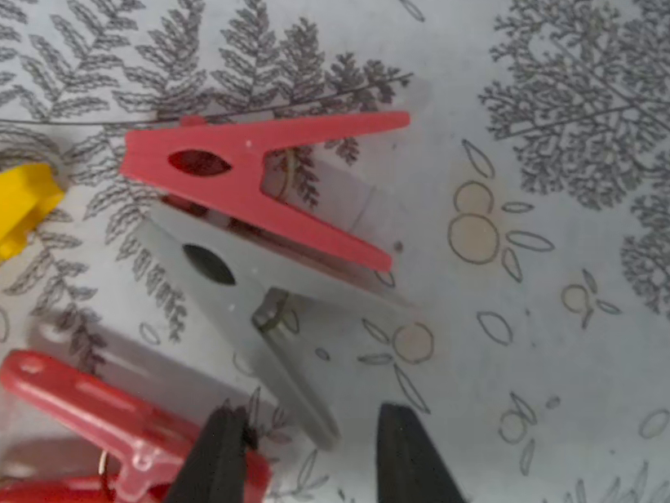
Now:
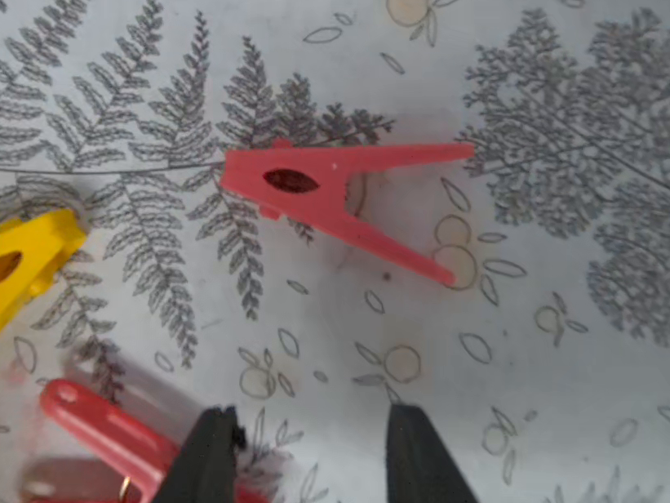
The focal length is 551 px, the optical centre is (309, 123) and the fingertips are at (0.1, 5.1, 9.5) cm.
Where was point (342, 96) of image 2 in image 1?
[354, 45]
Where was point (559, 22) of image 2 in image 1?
out of view
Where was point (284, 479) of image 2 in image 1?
[280, 464]
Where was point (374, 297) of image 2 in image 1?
[384, 270]
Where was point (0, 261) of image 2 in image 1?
out of view
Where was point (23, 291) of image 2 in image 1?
out of view
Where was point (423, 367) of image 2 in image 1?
[436, 348]
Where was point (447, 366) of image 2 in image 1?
[463, 346]
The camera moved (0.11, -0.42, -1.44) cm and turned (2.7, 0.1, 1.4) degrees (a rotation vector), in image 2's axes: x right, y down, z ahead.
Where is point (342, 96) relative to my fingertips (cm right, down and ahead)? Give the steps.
Same point in image 1: (354, 45)
Lens distortion: small, but non-square pixels can throw off triangulation
Estimated depth ~ 13.3 cm
Right of the camera = (x - centre x) * depth / focal length = (342 - 309) * 13.3 / 551 = 0.8 cm
Down from the camera = (y - centre y) * depth / focal length = (96 - 123) * 13.3 / 551 = -0.7 cm
Offset = (right, down, depth) - fingertips = (0.8, -0.7, 13.3) - (0.1, 5.1, 9.5) = (0.7, -5.8, 3.8) cm
Would the fingertips close on that exact spot? no
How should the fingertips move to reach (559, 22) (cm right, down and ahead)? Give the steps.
Same point in image 1: out of view, so can't triangulate
Estimated depth ~ 13.6 cm
Right of the camera ~ 6.2 cm
Down from the camera ~ -2.3 cm
Offset = (right, down, depth) - fingertips = (6.2, -2.3, 13.6) - (0.1, 5.1, 9.5) = (6.1, -7.4, 4.1) cm
Would the fingertips close on that exact spot? no
